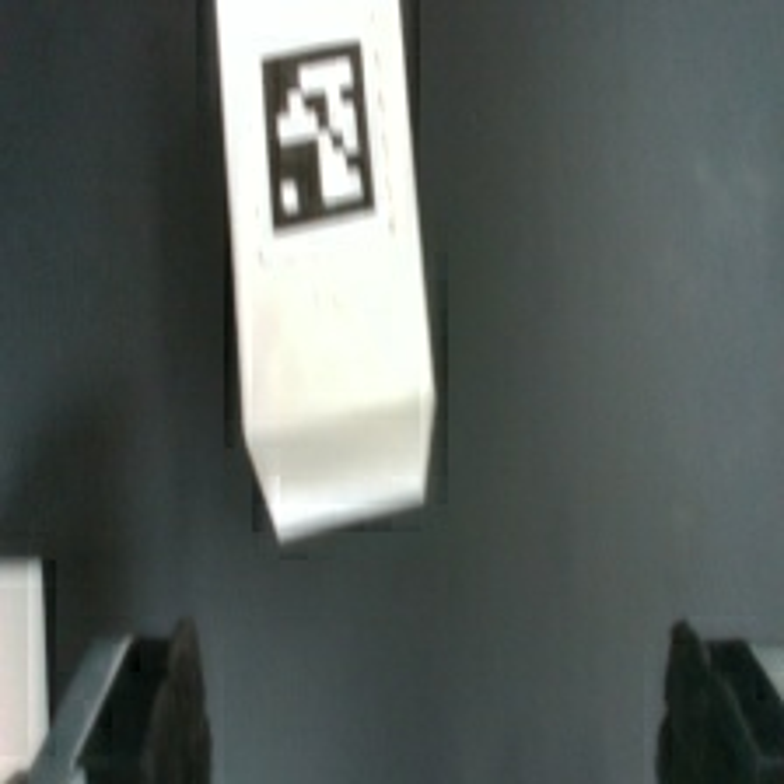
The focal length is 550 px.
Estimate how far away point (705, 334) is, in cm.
14.1
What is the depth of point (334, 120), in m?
0.102
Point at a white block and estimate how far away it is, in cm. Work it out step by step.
Position in the image: (337, 404)
Opposite edges: (237, 272), (418, 260)
Size in pixels = √((418 - 237)² + (272 - 260)²) = 181 px
Actual size ≈ 3.2 cm
Distance from the camera = focal length × actual size / size in pixels = 550 × 3.2 / 181 = 9.7 cm
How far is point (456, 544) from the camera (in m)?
0.133
